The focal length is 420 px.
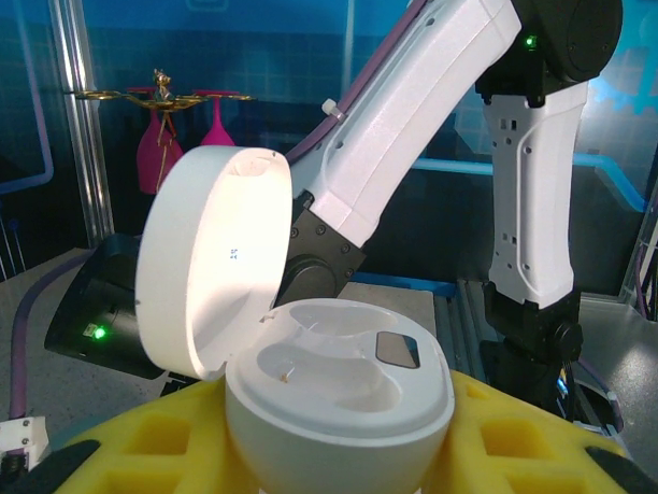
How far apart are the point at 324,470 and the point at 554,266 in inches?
14.73

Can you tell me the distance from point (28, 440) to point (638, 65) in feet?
2.69

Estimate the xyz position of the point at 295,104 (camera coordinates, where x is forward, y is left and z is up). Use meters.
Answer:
(0.726, 0.059, 0.247)

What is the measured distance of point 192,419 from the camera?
0.07m

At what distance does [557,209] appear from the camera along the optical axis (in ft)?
1.16

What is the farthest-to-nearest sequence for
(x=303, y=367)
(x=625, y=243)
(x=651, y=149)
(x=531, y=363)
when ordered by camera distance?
(x=625, y=243), (x=651, y=149), (x=531, y=363), (x=303, y=367)

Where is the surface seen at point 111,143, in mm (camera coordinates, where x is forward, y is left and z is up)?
(822, 429, 203)

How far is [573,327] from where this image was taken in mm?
392

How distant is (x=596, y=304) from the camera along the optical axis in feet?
2.31

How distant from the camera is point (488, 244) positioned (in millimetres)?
738

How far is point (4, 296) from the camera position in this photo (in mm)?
642

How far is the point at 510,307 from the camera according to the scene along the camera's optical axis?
0.41 meters

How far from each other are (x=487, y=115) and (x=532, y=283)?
0.511ft

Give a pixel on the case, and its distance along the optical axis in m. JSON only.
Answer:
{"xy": [339, 392], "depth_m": 0.074}

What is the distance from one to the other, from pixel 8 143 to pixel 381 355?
0.82 meters

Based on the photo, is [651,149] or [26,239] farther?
[26,239]

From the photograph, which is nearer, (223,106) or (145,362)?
(145,362)

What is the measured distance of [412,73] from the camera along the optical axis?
24.6 cm
